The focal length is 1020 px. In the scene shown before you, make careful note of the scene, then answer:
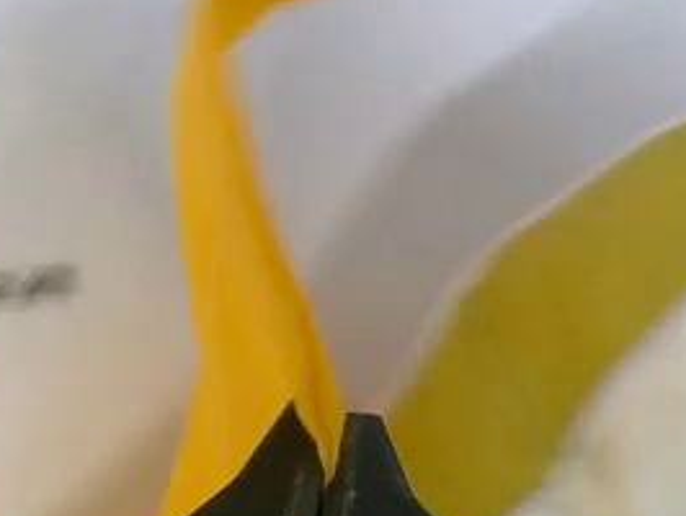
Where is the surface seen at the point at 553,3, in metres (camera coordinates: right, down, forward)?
(0.079, -0.095, 0.384)

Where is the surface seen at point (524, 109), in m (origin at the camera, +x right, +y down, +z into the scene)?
(0.068, -0.055, 0.381)

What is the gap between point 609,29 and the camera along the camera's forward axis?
1.287 feet

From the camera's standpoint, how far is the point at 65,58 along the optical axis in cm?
32.7

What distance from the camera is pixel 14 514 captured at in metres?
0.33

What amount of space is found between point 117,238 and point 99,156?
2.7 centimetres

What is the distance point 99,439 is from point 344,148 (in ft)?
0.43

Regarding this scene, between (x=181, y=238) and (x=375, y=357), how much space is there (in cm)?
8.2

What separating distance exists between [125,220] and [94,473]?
0.08 m

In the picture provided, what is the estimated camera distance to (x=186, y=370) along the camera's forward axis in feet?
1.13

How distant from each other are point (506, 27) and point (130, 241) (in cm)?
15.8

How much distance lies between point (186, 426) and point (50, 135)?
0.10 metres

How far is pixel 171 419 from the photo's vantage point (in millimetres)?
343

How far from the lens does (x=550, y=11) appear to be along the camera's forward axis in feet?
1.26

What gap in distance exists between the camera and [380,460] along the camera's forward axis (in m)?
0.12

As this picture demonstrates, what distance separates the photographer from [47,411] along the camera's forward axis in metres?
0.33

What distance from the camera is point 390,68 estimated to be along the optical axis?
363 millimetres

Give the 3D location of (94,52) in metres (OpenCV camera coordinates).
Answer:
(-0.079, -0.065, 0.330)
